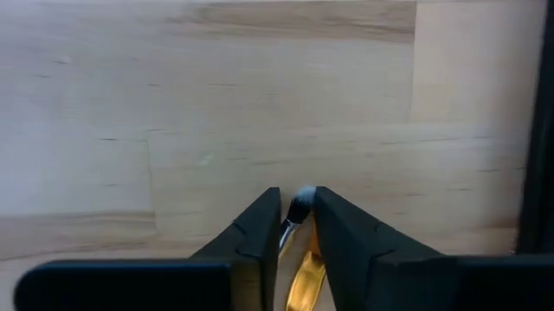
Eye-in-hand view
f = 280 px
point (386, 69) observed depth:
9.6 centimeters
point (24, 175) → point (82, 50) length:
5.1 centimeters
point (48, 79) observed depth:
9.5 centimeters
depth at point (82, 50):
9.4 centimeters
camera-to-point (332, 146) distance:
10.1 centimeters
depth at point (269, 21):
9.3 centimeters
